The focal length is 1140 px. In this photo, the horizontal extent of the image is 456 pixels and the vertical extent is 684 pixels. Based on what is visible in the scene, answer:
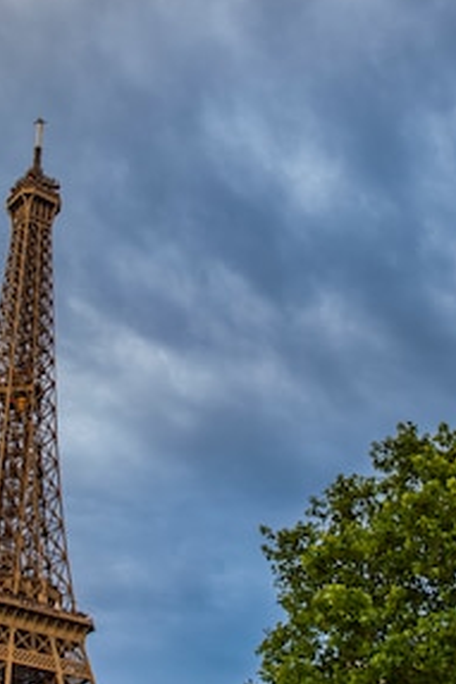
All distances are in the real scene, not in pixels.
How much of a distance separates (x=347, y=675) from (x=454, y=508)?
395 cm

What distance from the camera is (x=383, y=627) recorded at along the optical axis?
22.4m

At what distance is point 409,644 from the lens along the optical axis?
69.5ft

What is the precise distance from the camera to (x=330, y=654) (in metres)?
23.4

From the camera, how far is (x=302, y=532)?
25345 mm

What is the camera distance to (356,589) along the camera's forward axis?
72.2 ft

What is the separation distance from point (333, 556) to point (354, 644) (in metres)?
1.96

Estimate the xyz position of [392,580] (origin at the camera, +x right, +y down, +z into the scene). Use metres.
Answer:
(3.31, 4.84, 23.01)

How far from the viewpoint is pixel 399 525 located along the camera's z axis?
2271 cm

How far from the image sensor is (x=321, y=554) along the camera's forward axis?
23556mm

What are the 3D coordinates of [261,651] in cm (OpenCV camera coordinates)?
(71, 670, 2444)

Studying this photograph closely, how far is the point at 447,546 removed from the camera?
856 inches

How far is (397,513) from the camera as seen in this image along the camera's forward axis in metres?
22.8

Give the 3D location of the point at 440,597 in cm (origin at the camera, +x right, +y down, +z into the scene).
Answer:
(414, 502, 2233)
